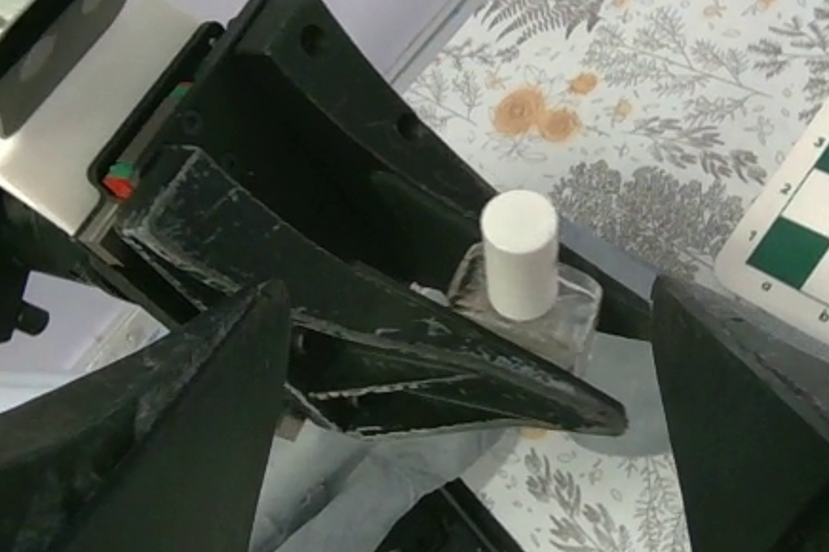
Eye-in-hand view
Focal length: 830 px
Can you tell me whether the bottle at pixel (521,294) is more than 0.016 m from the gripper's fingertips in a straight line? Answer yes or no.
=> Yes
If the gripper's fingertips can travel only 0.014 m, is the white cap at pixel (516,216) out of reach? Answer yes or no.
=> Yes
